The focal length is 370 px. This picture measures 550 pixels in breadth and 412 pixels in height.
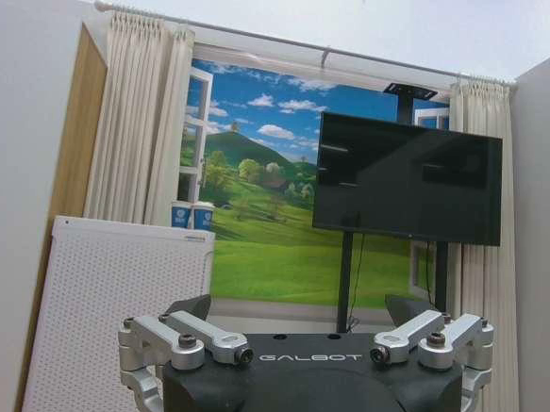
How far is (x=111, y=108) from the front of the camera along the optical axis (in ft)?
5.609

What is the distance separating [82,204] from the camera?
1599 millimetres

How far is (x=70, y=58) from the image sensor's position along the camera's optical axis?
136.2cm

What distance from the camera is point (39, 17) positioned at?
135.6cm

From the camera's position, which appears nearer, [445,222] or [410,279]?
[445,222]

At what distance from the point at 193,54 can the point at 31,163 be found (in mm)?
1018

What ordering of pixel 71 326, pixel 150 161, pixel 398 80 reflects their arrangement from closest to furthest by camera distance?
pixel 71 326, pixel 150 161, pixel 398 80

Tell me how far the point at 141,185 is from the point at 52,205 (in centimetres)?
43.0

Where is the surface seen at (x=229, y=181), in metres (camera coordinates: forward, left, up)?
(1.901, 0.228, 0.123)

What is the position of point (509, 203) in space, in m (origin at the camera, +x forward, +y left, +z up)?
(2.005, -1.287, 0.015)

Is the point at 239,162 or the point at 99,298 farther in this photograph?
the point at 239,162

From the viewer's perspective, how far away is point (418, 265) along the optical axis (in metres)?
2.013

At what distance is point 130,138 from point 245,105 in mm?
610

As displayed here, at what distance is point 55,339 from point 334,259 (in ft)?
4.178

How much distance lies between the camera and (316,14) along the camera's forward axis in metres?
2.091

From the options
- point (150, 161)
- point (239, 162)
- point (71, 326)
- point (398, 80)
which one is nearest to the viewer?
point (71, 326)

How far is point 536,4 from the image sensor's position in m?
2.359

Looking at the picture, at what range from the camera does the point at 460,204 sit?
5.943ft

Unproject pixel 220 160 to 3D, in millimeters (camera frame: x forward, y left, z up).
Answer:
(1907, 277, 228)

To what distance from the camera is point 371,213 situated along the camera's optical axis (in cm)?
174.1

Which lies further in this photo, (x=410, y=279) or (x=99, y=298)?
(x=410, y=279)

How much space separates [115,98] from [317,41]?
1.106 m

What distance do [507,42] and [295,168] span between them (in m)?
1.575
